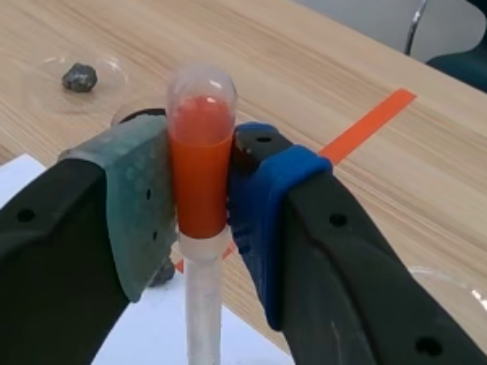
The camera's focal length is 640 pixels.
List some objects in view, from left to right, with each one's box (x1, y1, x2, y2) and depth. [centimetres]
1. clear petri dish: [24, 50, 128, 115], 56.3 cm
2. dark rock: [62, 63, 97, 92], 56.1 cm
3. orange tape strip: [175, 88, 416, 273], 54.8 cm

